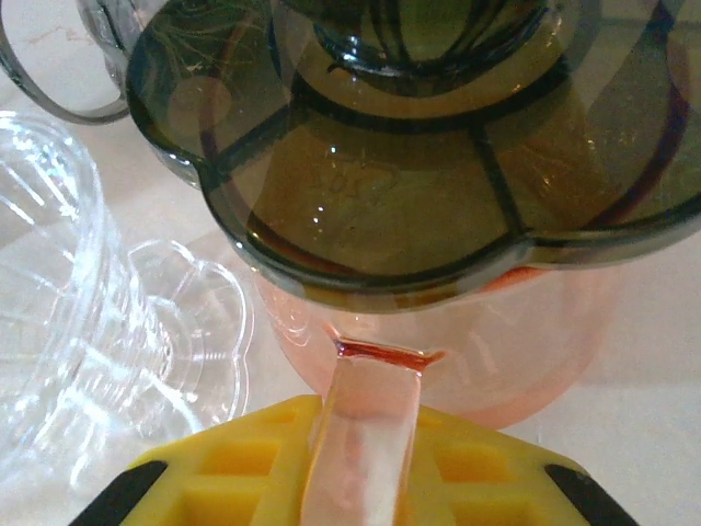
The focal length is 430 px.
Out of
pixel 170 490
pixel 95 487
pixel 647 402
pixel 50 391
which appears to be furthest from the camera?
pixel 50 391

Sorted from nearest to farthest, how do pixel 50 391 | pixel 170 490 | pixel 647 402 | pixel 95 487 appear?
pixel 170 490, pixel 647 402, pixel 95 487, pixel 50 391

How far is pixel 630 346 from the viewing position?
125 mm

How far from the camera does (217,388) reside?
156 millimetres

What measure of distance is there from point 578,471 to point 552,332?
6.8 cm

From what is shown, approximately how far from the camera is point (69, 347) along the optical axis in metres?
0.183

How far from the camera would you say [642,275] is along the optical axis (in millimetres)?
131

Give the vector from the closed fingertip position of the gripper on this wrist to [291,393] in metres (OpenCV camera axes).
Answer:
(-0.021, 0.011, 0.054)

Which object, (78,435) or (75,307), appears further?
(75,307)

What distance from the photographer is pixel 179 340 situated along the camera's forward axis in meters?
0.169

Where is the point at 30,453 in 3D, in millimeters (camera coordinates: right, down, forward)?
(-126, 75, 169)

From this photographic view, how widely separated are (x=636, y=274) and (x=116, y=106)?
261 millimetres

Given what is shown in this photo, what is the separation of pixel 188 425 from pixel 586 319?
0.137 metres

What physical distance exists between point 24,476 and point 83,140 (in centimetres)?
16.9

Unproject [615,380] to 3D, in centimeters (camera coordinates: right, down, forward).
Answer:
(7.7, 3.4, 12.3)

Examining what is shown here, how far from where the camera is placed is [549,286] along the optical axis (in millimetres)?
128

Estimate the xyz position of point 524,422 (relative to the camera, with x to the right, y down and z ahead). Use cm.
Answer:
(5.1, 4.7, 12.5)

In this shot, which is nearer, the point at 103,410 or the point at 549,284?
the point at 549,284

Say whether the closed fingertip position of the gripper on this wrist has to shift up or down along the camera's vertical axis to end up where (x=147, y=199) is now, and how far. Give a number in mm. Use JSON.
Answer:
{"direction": "up", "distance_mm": 64}

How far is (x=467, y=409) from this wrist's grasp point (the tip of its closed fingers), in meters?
0.042

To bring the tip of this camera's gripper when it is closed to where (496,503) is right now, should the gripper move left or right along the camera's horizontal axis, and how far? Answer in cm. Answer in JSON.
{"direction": "right", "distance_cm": 1.9}

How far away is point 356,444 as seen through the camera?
0.204ft

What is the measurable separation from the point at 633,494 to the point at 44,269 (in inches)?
9.78

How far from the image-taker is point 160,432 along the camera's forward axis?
0.511ft

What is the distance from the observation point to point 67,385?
0.578 ft

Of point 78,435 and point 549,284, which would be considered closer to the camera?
point 549,284

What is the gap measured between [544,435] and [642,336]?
0.041 m
